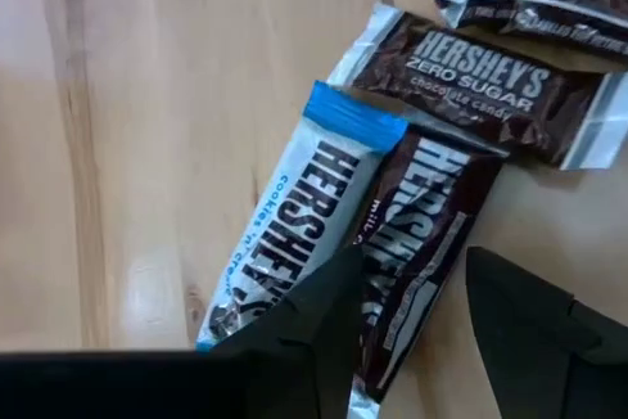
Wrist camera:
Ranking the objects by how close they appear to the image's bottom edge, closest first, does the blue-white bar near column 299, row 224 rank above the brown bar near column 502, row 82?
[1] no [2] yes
2
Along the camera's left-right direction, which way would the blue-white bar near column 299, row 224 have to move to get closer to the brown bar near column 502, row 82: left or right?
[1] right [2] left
1
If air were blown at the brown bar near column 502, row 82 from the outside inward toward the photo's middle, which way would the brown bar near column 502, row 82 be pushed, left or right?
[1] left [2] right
1
